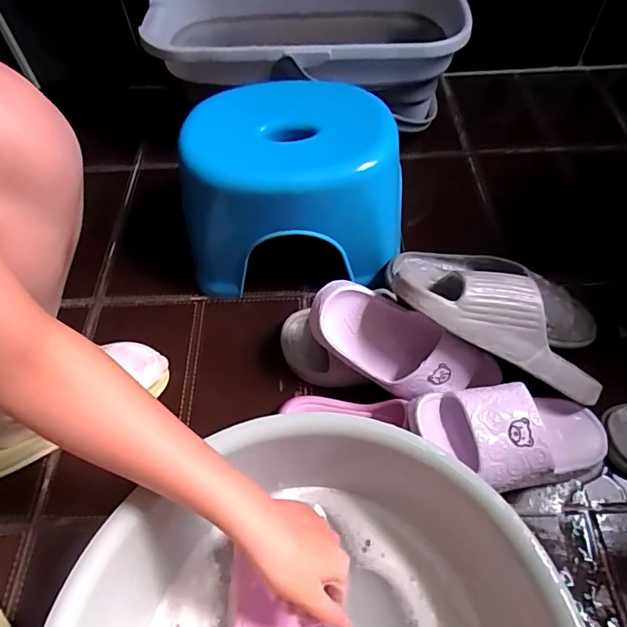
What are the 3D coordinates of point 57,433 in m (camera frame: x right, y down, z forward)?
(-0.180, 0.085, 0.326)

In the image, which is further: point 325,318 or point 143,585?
point 325,318

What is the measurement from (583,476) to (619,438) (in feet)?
0.225

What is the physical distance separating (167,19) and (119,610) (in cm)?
92.3

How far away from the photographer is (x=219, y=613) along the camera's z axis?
1.431 ft

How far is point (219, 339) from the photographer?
0.668 m

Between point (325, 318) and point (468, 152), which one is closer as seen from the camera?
point (325, 318)

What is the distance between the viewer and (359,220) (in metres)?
0.607

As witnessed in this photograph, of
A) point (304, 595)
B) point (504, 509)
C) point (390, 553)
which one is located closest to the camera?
point (304, 595)

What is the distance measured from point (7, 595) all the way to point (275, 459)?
0.985 feet

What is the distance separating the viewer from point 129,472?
338 mm

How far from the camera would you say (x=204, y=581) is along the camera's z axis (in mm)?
454

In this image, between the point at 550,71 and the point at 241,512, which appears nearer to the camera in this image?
the point at 241,512

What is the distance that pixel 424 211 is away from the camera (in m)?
0.945

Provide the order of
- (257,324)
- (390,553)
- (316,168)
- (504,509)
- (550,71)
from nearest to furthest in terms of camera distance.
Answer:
1. (504,509)
2. (390,553)
3. (316,168)
4. (257,324)
5. (550,71)

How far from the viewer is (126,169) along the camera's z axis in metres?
0.867

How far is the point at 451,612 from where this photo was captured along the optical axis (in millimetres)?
422

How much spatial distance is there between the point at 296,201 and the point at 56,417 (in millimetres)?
336

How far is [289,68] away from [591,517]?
0.741 metres

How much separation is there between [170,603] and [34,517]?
0.650ft

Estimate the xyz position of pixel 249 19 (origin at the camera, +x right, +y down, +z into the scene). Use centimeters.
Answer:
(-12.1, -55.2, 87.3)

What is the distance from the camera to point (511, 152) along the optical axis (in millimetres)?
845

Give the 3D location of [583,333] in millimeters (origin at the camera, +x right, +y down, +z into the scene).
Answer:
(349, 26, 600)
